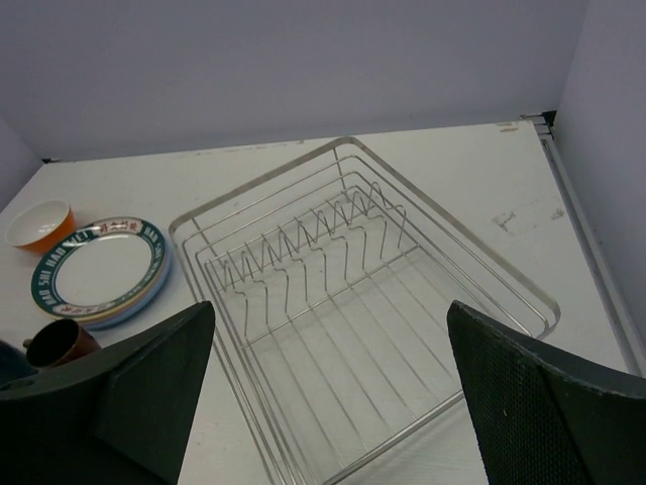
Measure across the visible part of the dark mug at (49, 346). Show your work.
Real size ~ 7.7 cm
Edge pixels: (26, 356), (87, 331)
Size in pixels = sqrt((87 - 26)**2 + (356 - 331)**2) = 66 px
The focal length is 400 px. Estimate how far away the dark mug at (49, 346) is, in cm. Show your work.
Depth = focal length * real size / size in pixels = 400 * 7.7 / 66 = 46.7 cm
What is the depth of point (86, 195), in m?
0.826
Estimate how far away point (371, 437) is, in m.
0.427
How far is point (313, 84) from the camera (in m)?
0.752
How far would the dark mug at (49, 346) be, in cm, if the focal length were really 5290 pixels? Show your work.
Depth = focal length * real size / size in pixels = 5290 * 7.7 / 66 = 617.2 cm
